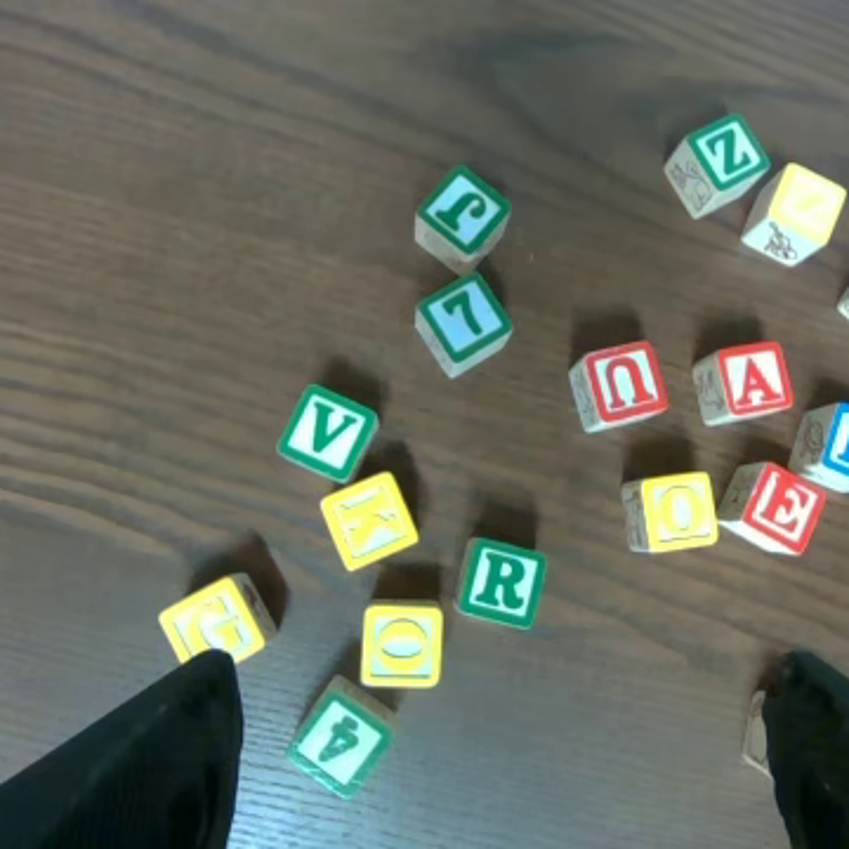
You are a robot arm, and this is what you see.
- The yellow-edged block at x=218, y=621 — left of the gripper or not?
A) No
B) Yes
- B)
- How far ahead of your fingertips is the yellow block at x=369, y=520, counting only the way the gripper faces?
A) 18 centimetres
B) 33 centimetres
- A)
- How much lateral travel brings the tool tip in line with the yellow block at x=369, y=520?
A) right: 5 centimetres
B) left: 5 centimetres
- B)
